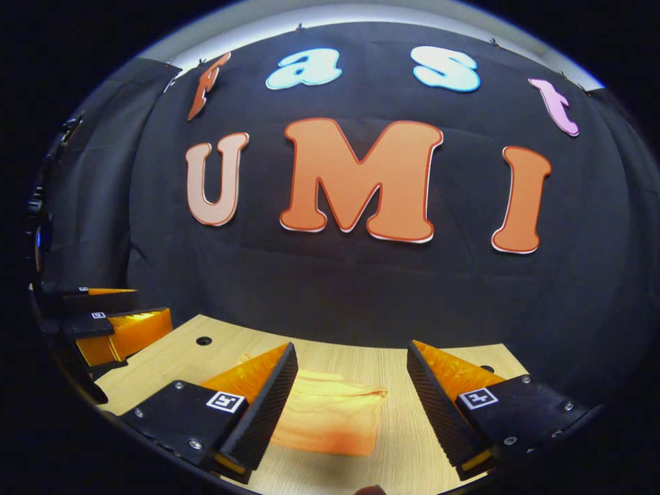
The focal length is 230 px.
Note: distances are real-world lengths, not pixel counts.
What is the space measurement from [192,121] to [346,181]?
0.620m

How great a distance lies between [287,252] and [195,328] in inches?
18.12

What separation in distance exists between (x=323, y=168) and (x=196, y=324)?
69.7cm

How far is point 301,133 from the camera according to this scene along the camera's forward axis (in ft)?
1.506

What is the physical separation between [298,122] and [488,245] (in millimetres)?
570

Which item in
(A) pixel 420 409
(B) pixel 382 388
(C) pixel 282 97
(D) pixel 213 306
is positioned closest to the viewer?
(A) pixel 420 409

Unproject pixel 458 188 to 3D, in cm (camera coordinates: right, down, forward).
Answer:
(27.9, -15.1, 40.6)

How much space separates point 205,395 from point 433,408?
0.107 m

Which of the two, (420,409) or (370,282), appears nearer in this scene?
(420,409)

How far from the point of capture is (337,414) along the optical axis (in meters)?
0.307

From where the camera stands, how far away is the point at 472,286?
0.458 meters

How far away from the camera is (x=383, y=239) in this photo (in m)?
0.483

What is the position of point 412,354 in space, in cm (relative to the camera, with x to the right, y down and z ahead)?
(5.3, 8.0, 12.1)

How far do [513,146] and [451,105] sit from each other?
7.45 inches

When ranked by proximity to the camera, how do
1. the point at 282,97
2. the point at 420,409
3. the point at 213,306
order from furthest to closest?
the point at 213,306
the point at 282,97
the point at 420,409

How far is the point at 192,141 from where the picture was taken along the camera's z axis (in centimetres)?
54.2

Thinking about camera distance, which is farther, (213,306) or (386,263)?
(213,306)

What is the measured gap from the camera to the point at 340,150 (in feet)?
1.474

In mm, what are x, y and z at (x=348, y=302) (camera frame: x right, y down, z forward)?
(46, 160, 551)

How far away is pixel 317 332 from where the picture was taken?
1.973 feet

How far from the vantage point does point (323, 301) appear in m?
0.567

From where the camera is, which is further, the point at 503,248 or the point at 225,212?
the point at 225,212

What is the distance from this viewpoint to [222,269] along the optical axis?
62.2cm
